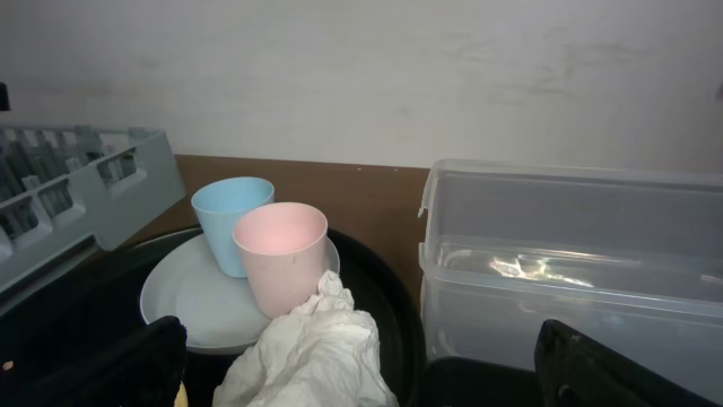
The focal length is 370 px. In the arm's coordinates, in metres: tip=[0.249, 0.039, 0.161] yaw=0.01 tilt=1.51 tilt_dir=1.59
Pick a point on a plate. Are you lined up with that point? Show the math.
Plate: at (192, 293)
Where the gripper would land if lowered vertically: below the image
Offset right in the image ≈ -0.171 m
Offset up in the image ≈ 0.206 m
Image right, in the arm's axes = (cos(yaw), sin(yaw)) = (cos(0.01), sin(0.01)) = (1.000, 0.010)
Image up, in the arm's axes = (-sin(yaw), cos(yaw)) = (-0.010, 1.000)
Move = offset right * image right + offset up * image up = -0.171 * (1.000, 0.010) + 0.206 * (-0.010, 1.000) = (-0.173, 0.204) m
Target = tip + move = (0.249, 0.039) + (-0.173, 0.204) = (0.076, 0.243) m
Distance to move = sqrt((-0.173)^2 + 0.204^2) = 0.267 m
Lined up (within 0.02 m)? 0.267 >= 0.02, so no
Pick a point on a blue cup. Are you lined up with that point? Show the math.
Blue cup: at (234, 196)
Where the gripper would land if lowered vertically: below the image
Offset right in the image ≈ -0.137 m
Offset up in the image ≈ 0.277 m
Image right, in the arm's axes = (cos(yaw), sin(yaw)) = (cos(0.01), sin(0.01)) = (1.000, 0.010)
Image up, in the arm's axes = (-sin(yaw), cos(yaw)) = (-0.010, 1.000)
Move = offset right * image right + offset up * image up = -0.137 * (1.000, 0.010) + 0.277 * (-0.010, 1.000) = (-0.140, 0.276) m
Target = tip + move = (0.249, 0.039) + (-0.140, 0.276) = (0.109, 0.315) m
Distance to move = sqrt((-0.140)^2 + 0.276^2) = 0.309 m
Lined up (within 0.02 m)? 0.309 >= 0.02, so no
